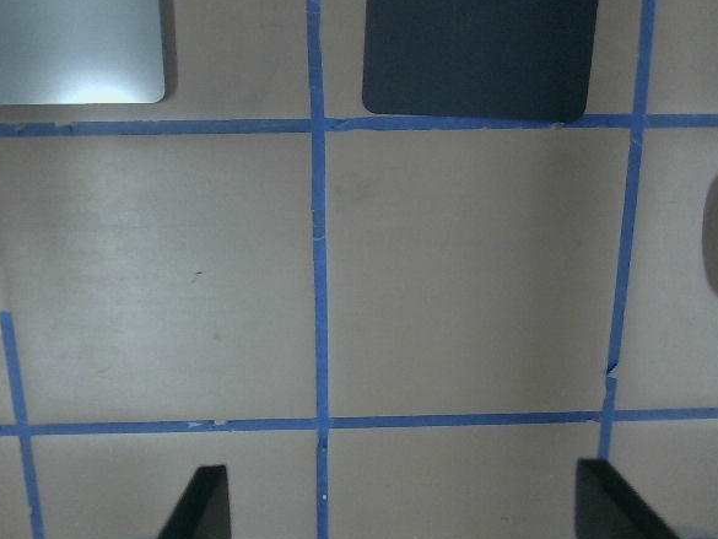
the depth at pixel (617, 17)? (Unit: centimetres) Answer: Depth: 40.8 cm.
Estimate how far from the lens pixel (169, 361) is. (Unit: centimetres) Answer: That's 45.7 cm.
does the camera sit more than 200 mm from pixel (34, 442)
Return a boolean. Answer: True
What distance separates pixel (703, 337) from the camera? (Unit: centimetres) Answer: 46.5 cm, roughly.
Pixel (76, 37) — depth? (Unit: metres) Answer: 0.394 m.
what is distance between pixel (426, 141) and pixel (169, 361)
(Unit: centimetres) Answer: About 26.5 cm apart.
